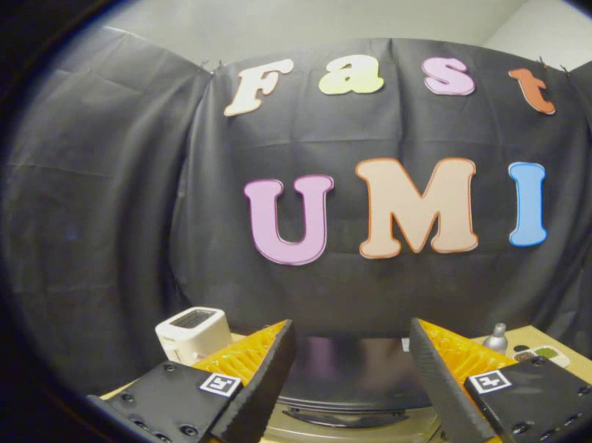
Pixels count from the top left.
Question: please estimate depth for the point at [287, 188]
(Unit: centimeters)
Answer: Looks like 72.7 centimeters.

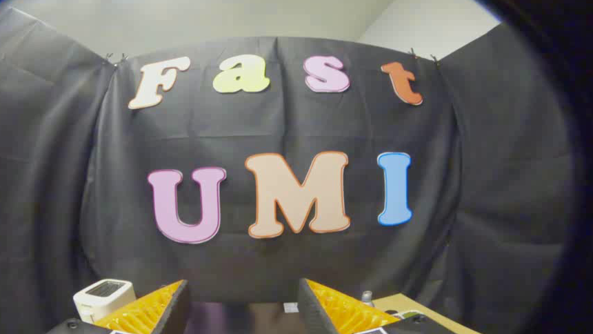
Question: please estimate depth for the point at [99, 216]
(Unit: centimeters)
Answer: Looks like 60.6 centimeters.

